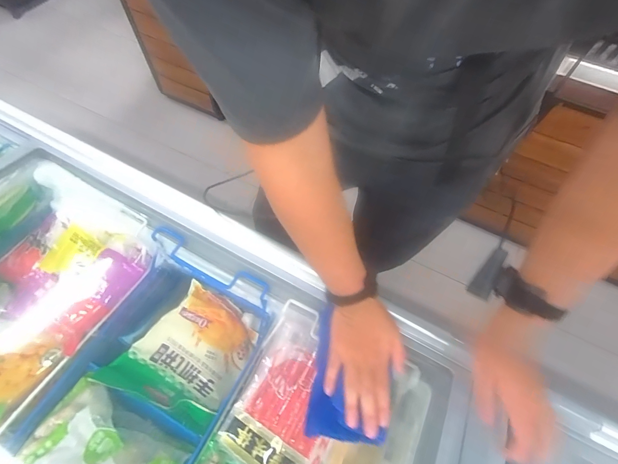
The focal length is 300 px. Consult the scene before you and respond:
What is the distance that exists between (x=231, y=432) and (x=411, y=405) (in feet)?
0.977

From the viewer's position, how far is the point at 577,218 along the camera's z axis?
32.1 cm

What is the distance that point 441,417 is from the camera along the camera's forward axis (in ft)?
1.428

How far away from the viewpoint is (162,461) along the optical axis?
19.96 inches

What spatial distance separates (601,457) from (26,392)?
0.925 metres

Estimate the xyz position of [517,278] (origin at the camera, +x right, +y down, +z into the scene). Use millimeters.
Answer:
(254, 56, 372)

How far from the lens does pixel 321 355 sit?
0.443 metres

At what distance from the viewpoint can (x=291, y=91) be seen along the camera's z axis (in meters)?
0.250

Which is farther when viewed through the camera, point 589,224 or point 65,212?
point 65,212

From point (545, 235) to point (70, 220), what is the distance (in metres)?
0.825

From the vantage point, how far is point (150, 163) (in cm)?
201.0

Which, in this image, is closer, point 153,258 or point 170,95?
point 153,258

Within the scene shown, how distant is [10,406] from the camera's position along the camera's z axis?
21.04 inches

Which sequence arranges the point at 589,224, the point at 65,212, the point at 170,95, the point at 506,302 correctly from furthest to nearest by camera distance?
the point at 170,95
the point at 65,212
the point at 506,302
the point at 589,224

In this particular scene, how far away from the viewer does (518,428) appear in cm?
32.6

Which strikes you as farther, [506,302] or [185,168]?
[185,168]

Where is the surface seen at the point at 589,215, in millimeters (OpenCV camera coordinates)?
(290, -17, 314)

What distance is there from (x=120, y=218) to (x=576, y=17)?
75.9cm

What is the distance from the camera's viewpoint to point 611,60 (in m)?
0.300

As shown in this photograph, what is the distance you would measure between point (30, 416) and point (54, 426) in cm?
6.0

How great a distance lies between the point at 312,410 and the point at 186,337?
1.113 feet

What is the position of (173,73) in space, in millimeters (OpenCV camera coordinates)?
(-766, -899, 1724)

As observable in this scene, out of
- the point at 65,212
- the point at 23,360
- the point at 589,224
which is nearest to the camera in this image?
the point at 589,224
